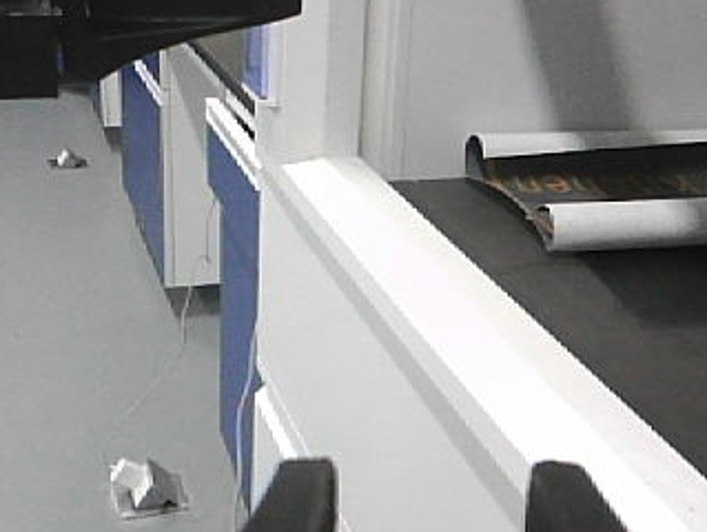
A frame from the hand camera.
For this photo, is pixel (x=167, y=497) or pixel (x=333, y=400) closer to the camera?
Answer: pixel (x=333, y=400)
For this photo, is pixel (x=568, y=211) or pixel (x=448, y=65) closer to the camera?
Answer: pixel (x=568, y=211)
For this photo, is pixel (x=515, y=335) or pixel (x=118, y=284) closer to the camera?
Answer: pixel (x=515, y=335)
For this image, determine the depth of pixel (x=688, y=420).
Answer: 52.1 centimetres
